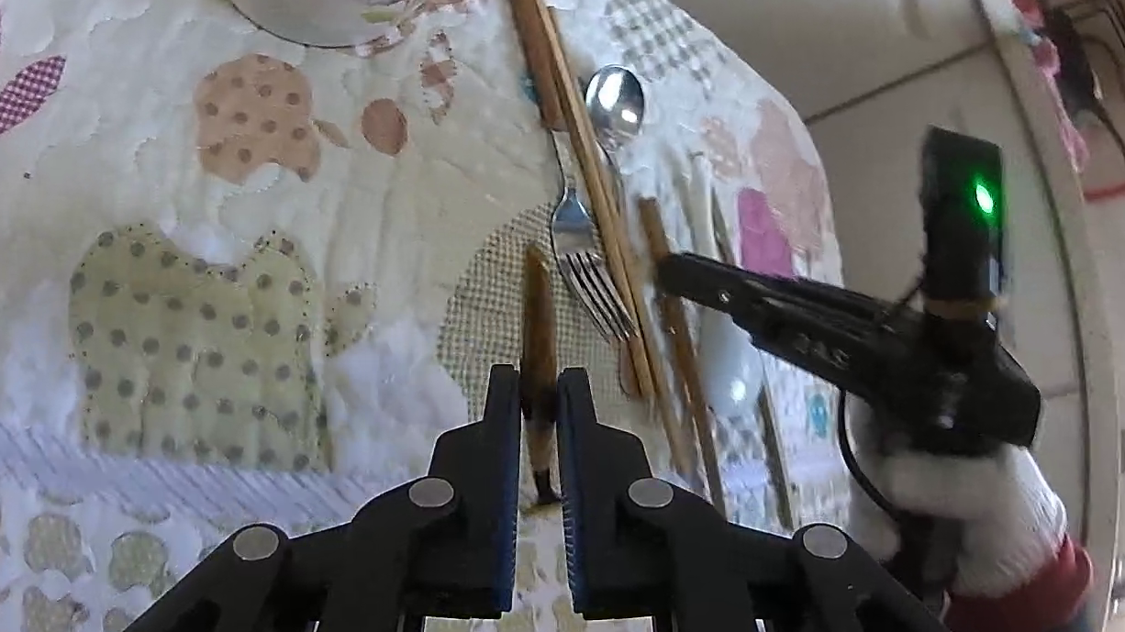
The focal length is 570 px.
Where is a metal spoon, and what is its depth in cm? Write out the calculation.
Location: (616, 106)
Edge pixels: (604, 66), (628, 139)
Apparent span = √((628 - 604)² + (139 - 66)²) = 77 px
Actual span ≈ 3.9 cm
Depth = focal length × actual span / apparent span = 570 × 3.9 / 77 = 28.9 cm
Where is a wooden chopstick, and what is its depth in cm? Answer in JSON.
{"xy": [538, 331], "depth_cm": 14.9}
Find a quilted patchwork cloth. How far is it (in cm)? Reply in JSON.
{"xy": [128, 166], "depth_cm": 14.0}
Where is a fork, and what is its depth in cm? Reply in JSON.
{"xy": [584, 249], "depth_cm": 24.8}
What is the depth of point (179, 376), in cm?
13.6
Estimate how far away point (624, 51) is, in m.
0.311
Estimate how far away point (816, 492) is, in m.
0.329
